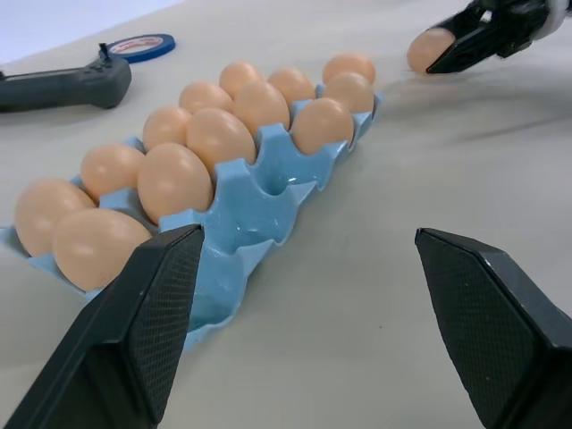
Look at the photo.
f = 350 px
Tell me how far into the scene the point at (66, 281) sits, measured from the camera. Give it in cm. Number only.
15.5
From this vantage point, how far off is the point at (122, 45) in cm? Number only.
57.4
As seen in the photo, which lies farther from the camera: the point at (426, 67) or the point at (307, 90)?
point at (426, 67)
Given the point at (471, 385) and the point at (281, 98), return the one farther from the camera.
point at (281, 98)
